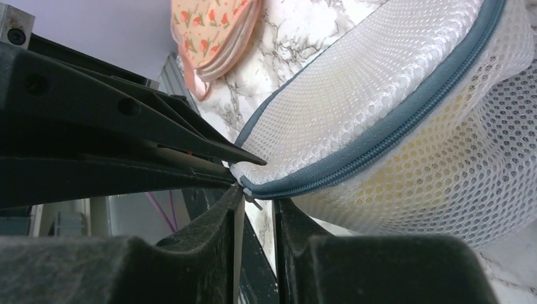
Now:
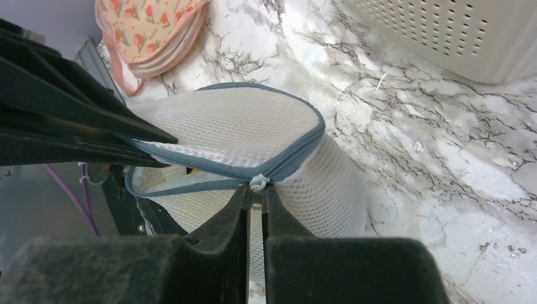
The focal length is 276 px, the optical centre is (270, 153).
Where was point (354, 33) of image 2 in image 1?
out of view
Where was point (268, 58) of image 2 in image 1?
[326, 38]
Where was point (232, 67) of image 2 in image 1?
[289, 56]
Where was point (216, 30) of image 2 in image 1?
[272, 19]
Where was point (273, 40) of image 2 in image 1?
[332, 16]
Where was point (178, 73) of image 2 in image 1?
[239, 71]
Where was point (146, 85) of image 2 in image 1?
[213, 88]
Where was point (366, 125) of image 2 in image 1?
hidden
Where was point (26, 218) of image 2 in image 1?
[132, 215]
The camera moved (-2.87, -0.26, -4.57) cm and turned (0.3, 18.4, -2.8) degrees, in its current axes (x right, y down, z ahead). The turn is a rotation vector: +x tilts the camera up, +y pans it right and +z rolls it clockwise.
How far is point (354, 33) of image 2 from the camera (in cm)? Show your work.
In image 1: out of view, so can't triangulate
Estimated depth ≈ 31.6 cm
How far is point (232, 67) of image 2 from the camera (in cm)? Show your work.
In image 1: (289, 56)
Lens distortion: small
Corrected for the turn = (289, 56) rotated by (-0.3, -18.4, 2.8) degrees = (204, 54)
Shift in x = 204 - 232 = -28 px
Pixels from centre = 204 - 270 = -66 px
Depth = (focal length · move right - pixels from centre · move ahead) / shift = (276 · (-2.87) - (-66) · (-4.57)) / (-28) = (-792.12 - 301.62) / (-28) = -1093.74 / (-28) = 39.1 cm
